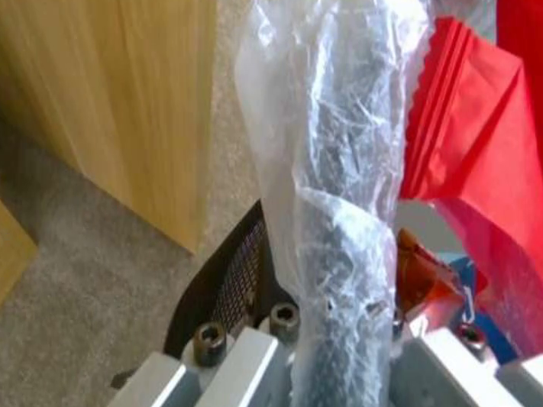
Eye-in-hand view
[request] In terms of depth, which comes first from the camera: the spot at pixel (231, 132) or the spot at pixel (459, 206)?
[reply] the spot at pixel (459, 206)
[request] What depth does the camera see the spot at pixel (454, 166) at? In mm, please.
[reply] about 127 millimeters
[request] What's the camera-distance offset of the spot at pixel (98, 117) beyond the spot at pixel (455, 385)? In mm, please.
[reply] about 281 millimeters
